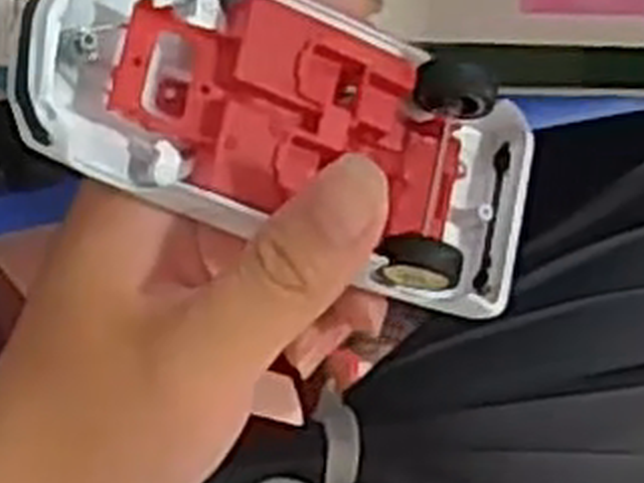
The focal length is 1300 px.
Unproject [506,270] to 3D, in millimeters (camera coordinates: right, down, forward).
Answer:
(45, 7, 324)

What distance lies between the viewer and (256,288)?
0.272 metres

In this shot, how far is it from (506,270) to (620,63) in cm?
11.6

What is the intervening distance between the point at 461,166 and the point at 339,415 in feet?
0.666

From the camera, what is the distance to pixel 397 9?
0.396 meters

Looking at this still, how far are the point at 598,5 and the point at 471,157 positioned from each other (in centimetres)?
9.1

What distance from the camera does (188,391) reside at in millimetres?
275

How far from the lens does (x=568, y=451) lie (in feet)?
1.861

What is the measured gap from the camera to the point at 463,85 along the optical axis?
12.55 inches

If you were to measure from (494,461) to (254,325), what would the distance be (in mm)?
315

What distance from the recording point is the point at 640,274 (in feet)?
2.069

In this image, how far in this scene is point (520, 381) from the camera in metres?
0.586

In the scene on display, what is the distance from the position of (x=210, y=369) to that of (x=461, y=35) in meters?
0.169

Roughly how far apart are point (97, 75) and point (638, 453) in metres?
0.351

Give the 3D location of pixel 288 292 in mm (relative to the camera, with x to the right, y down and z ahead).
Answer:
(-7, 11, 272)

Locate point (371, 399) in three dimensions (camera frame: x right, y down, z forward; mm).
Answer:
(23, 74, 605)

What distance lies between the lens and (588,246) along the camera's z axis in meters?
0.622

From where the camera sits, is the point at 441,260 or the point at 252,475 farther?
the point at 252,475

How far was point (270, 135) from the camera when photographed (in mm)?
289
